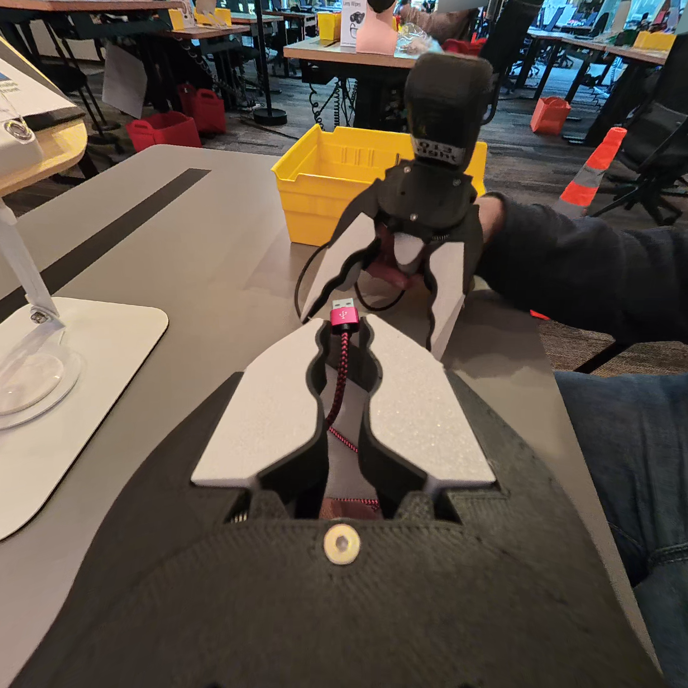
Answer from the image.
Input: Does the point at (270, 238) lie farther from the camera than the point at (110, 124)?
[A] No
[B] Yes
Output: A
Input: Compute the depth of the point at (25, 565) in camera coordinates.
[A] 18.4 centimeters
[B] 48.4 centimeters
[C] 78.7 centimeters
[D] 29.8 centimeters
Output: A
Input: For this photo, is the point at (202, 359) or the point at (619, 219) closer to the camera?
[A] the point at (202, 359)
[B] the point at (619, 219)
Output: A
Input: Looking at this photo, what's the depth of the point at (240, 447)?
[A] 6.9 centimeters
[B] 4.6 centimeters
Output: A
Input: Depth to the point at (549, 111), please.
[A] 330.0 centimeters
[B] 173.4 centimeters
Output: A
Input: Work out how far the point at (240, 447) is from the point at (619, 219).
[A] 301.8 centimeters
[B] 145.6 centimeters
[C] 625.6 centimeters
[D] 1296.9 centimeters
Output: A
